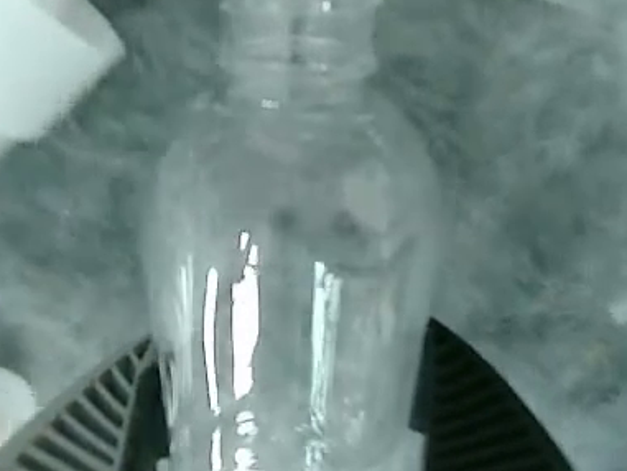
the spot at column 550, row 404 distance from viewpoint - 6 inches
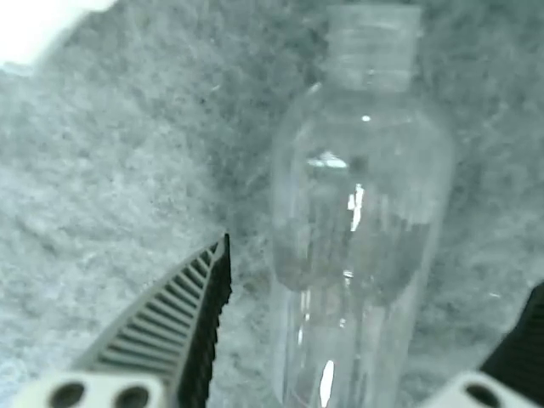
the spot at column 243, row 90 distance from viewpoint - 4 inches
